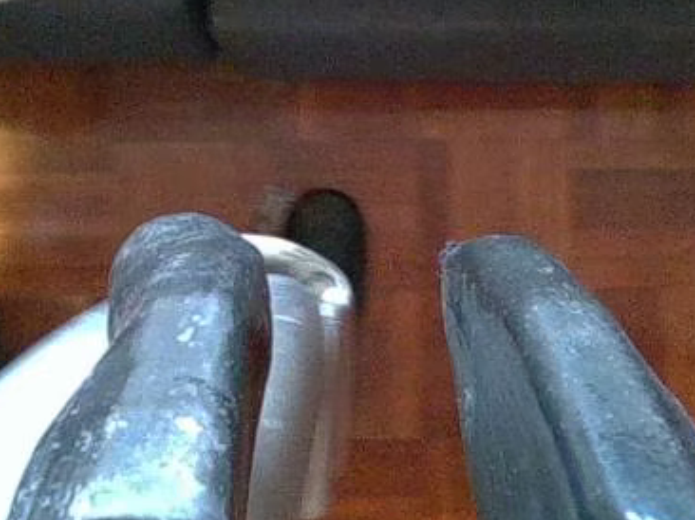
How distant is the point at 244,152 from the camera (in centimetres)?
65.4

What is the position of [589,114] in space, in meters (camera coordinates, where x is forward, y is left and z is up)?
(0.676, -0.215, 0.130)

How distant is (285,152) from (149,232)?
572 millimetres

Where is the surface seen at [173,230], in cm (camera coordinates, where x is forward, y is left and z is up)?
(9.2, 2.1, 0.4)

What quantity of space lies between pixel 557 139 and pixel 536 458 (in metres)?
0.647

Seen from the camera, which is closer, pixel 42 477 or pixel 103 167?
pixel 42 477

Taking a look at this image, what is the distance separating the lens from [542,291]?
0.078 metres

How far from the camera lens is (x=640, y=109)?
681 millimetres

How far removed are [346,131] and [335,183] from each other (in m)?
0.046

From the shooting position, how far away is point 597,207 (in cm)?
69.1

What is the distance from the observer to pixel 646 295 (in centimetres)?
70.9

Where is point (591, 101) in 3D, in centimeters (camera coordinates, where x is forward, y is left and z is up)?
(67.5, -21.6, 14.2)

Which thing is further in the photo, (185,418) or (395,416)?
(395,416)

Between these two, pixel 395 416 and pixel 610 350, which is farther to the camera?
pixel 395 416

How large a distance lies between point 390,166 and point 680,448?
61.6cm

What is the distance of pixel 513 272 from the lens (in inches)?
3.31

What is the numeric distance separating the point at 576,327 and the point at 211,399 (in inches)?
1.32

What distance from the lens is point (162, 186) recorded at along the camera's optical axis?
65.4 cm

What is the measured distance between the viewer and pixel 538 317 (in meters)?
0.072

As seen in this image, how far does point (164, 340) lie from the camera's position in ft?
0.215

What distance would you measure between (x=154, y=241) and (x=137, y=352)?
0.026 metres
